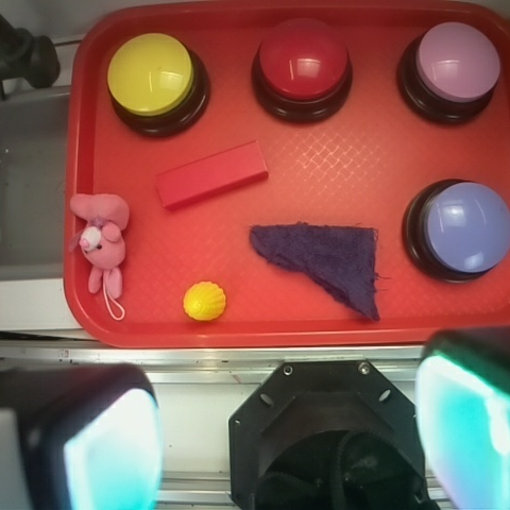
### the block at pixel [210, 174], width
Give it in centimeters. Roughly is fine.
3

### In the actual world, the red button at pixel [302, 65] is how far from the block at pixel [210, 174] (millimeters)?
117

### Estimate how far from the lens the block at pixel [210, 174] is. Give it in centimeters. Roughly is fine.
28

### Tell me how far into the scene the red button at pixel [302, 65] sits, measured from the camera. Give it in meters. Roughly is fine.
0.28

